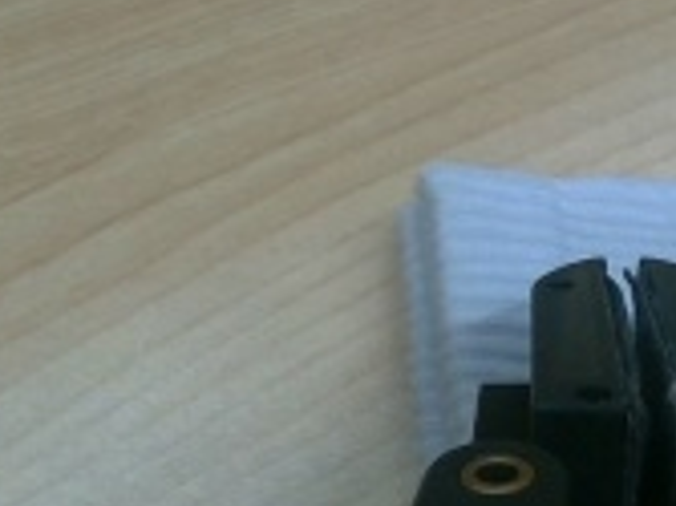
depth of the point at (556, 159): 0.152 metres
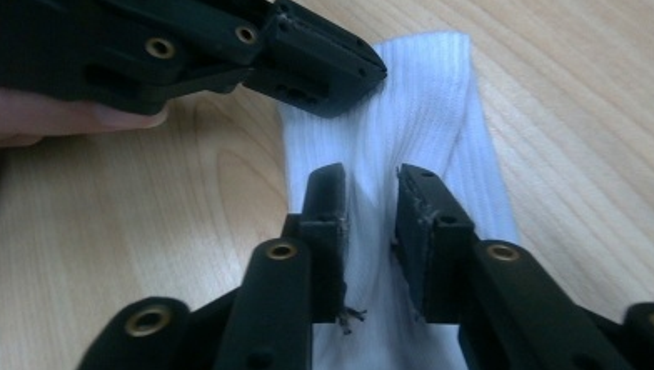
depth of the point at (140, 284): 0.128 metres
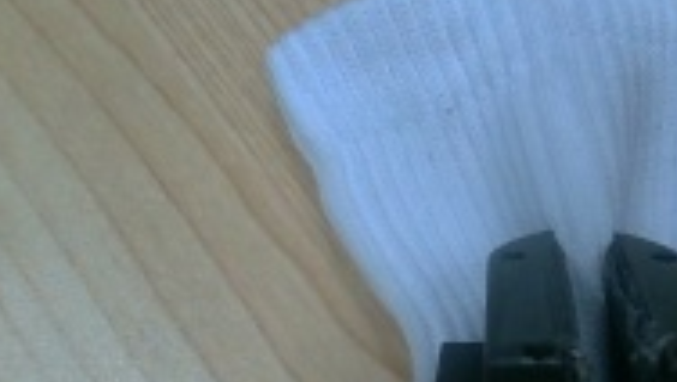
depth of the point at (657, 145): 0.098 metres
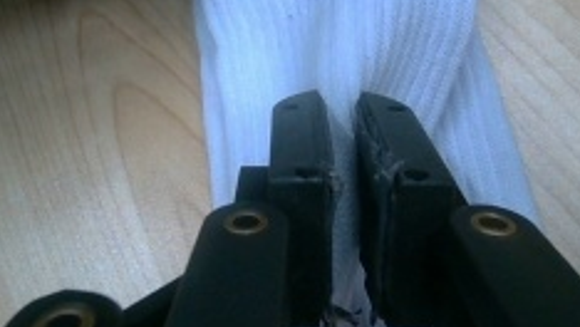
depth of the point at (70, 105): 0.145 metres
